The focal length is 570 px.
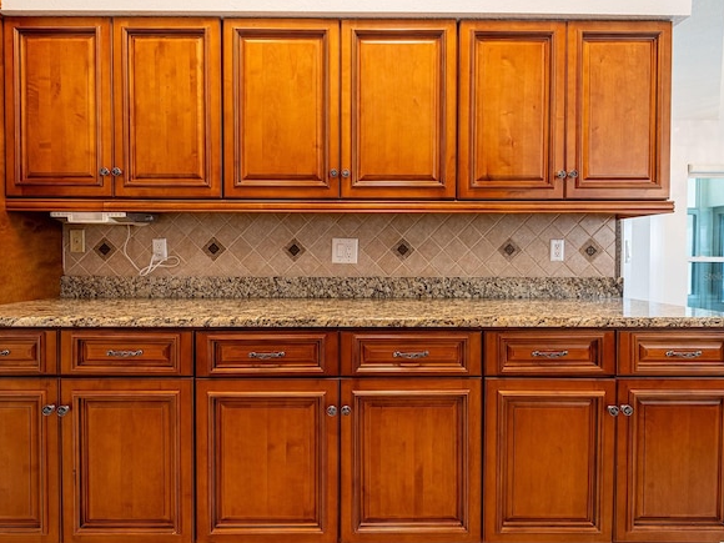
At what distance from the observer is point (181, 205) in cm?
220

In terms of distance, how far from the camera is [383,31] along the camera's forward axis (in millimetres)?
2191

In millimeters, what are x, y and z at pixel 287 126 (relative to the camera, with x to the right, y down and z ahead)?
(-285, -554, 2190)

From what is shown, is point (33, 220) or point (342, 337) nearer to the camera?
point (342, 337)

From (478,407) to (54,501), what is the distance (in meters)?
1.43

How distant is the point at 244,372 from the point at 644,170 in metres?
1.68

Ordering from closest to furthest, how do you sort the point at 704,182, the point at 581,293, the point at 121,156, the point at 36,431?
the point at 36,431
the point at 121,156
the point at 581,293
the point at 704,182

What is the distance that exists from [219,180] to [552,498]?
1646 millimetres

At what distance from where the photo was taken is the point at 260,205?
2206mm

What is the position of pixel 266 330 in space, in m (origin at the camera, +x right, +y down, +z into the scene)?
(-0.31, 0.19, 1.86)

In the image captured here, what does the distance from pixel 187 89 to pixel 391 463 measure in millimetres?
1561

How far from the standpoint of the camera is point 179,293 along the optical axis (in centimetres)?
252

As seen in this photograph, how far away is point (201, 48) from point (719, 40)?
3104 mm

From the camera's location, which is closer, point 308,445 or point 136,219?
point 308,445

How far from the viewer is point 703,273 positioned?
191 inches

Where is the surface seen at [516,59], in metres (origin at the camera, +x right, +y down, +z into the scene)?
(0.59, -0.81, 2.22)

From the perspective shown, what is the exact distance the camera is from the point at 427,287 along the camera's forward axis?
255 cm

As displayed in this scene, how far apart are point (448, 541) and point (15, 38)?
242 centimetres

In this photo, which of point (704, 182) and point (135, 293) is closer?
point (135, 293)

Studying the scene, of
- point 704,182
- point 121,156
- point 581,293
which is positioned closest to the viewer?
point 121,156

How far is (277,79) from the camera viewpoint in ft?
7.17

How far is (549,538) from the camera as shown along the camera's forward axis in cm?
193

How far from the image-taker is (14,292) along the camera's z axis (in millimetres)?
2227
